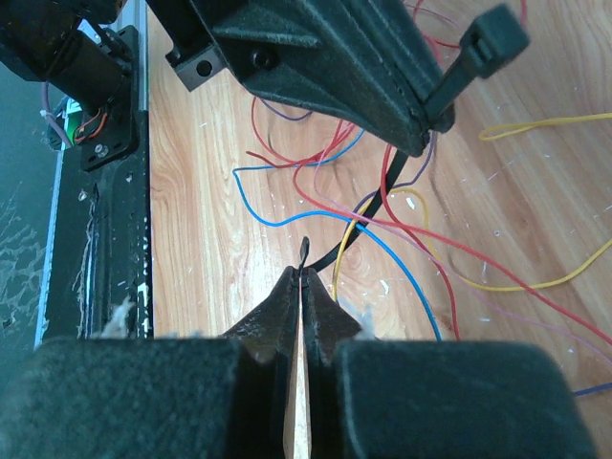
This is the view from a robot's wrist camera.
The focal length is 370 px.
Which of pixel x=451, y=270 and pixel x=360, y=52 is at the greater distance from the camera? Use a full sentence. Ranking pixel x=451, y=270 and pixel x=360, y=52 by depth, the farther comes out as pixel x=451, y=270.
Given pixel x=155, y=312 and pixel x=504, y=103, return the one farther from the camera. Use a full sentence. Of pixel x=155, y=312 and pixel x=504, y=103, the more distant from the viewpoint is pixel x=155, y=312.
How far would I have to move to get from pixel x=468, y=143 to pixel x=426, y=141 in a straight line? Answer in millimeters. Use a full sentence. The direct distance between pixel x=468, y=143 and pixel x=426, y=141 works out to 175 mm.
Length of the straight line joining pixel x=504, y=103 and pixel x=400, y=327? Answer in millimeters. Use a full sentence. From pixel x=504, y=103 to pixel x=400, y=327 it is 160 mm.
Find the distance between pixel x=400, y=327 and the camera. Answer in millimeters. Use a full sentence. The distance from the camera to pixel x=400, y=327 is 218 mm.
Find which of pixel x=468, y=143 and pixel x=426, y=141 lies farther from the camera. Use a full sentence. Depth comparison of pixel x=468, y=143 and pixel x=426, y=141: the farther is pixel x=468, y=143.
